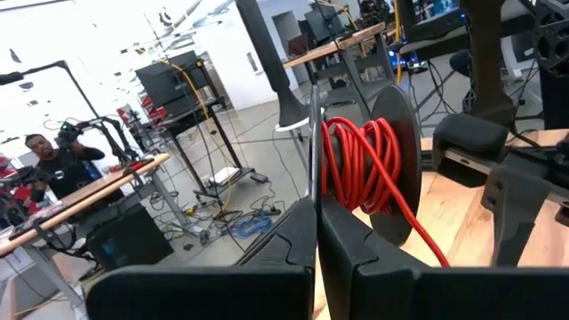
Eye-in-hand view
range to pixel [91, 263]	274 cm
lens-to-pixel [200, 188] distance	298 cm
depth to pixel [304, 108]	212 cm
how much farther pixel [218, 30] is than pixel [446, 250]	477 cm
range to pixel [88, 215]	232 cm
